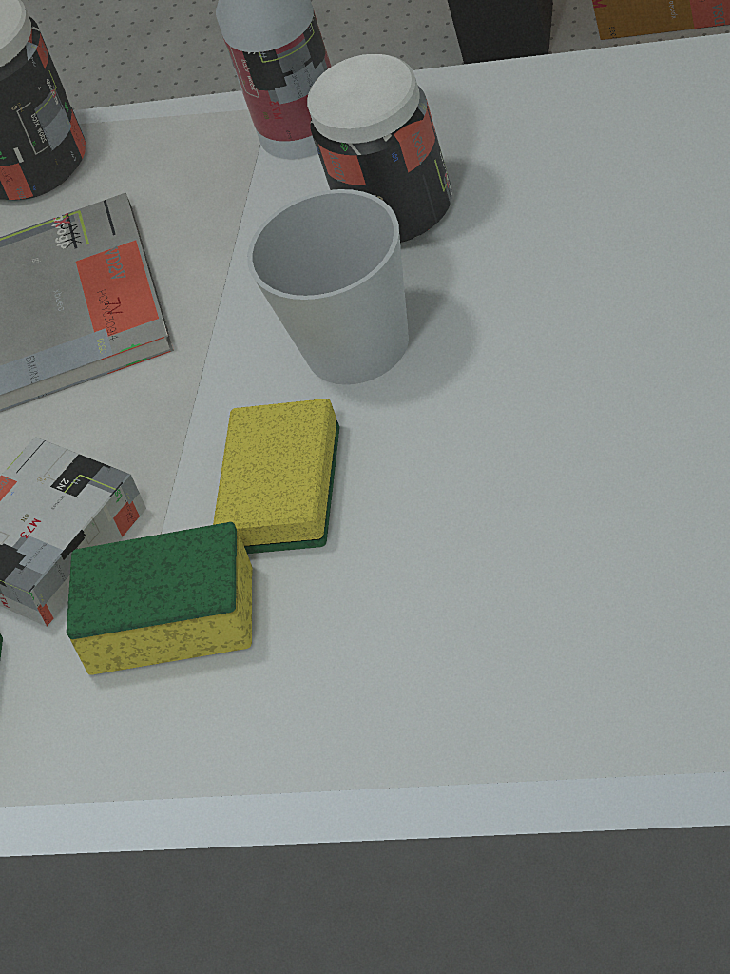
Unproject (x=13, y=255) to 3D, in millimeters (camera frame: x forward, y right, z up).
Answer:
(1581, -218, 144)

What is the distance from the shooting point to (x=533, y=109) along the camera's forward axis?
1.58 meters

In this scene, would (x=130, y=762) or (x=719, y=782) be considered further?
(x=130, y=762)

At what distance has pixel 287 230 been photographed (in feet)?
4.76

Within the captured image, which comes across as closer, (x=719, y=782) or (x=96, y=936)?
(x=719, y=782)

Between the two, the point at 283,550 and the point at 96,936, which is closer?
the point at 96,936

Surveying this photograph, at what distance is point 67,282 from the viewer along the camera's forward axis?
5.094ft

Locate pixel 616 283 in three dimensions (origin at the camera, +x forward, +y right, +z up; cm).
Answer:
(146.1, 14.4, 11.6)

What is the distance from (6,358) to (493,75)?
0.36m

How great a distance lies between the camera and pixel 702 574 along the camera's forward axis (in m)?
1.31

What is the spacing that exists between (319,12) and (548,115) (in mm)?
1717

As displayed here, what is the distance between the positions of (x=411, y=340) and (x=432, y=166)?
0.11 meters

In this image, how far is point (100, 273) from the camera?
1.55m

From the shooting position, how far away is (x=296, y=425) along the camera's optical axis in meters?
1.41

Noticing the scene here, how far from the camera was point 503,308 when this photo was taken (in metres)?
1.47

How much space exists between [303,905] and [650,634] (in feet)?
1.54

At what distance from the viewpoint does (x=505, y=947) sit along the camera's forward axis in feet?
2.83
